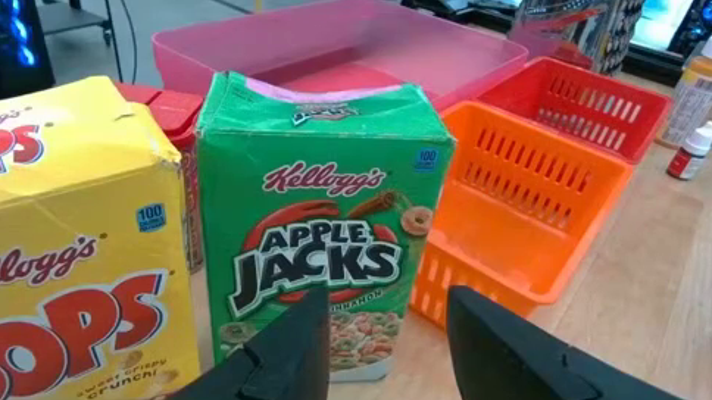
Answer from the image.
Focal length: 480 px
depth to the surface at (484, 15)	72 cm
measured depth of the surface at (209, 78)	30 cm
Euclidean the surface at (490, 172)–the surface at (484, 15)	49 cm
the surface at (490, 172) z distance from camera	32 cm
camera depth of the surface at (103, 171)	10 cm
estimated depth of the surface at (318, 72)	48 cm
